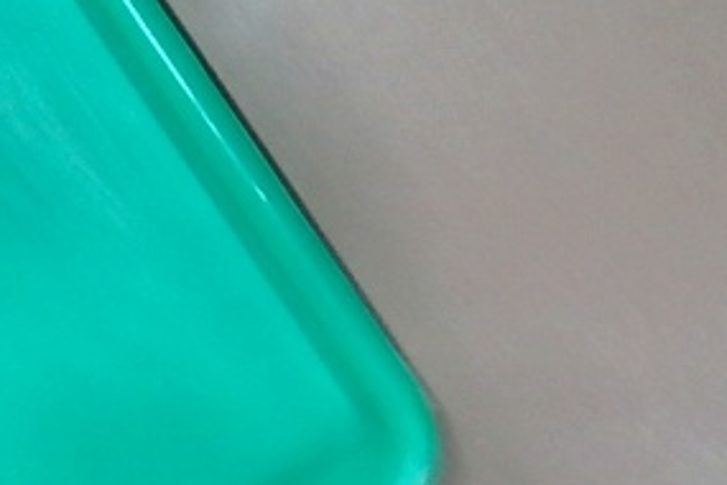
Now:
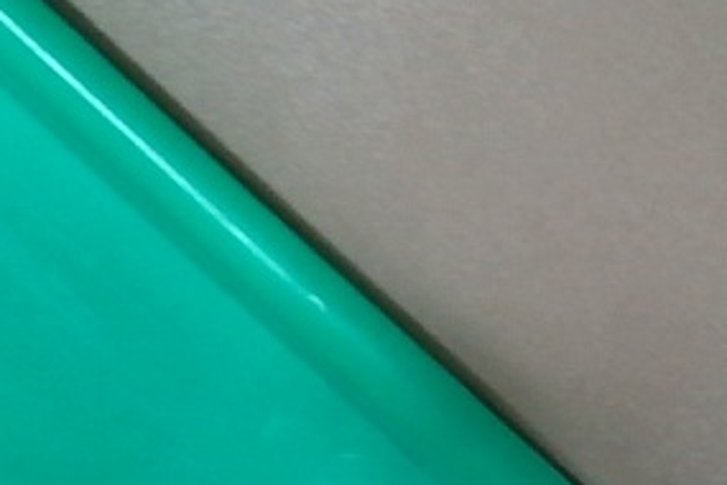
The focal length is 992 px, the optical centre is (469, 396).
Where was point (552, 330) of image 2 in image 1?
[275, 48]
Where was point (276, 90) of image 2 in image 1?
out of view
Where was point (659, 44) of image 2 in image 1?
out of view
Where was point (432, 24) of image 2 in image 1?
out of view
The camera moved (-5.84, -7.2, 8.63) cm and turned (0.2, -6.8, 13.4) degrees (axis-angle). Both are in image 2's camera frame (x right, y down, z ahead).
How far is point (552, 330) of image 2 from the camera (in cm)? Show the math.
In image 1: (275, 48)
Lens distortion: small
With the camera's turn undone = (275, 48) rotated by (-0.2, 6.8, -13.4) degrees = (321, 99)
Disparity in x = 321 - 552 = -231 px
Pixels from centre = 321 - 469 = -148 px
Depth = (focal length * move right - pixels from centre * move ahead) / disparity = (992 * (-5.84) - (-148) * 8.63) / (-231) = (-5793.28 - (-1277.24)) / (-231) = -4516.04 / (-231) = 19.5 cm
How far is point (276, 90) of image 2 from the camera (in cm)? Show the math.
In image 1: out of view, so can't triangulate
Depth by eye ≈ 18.9 cm
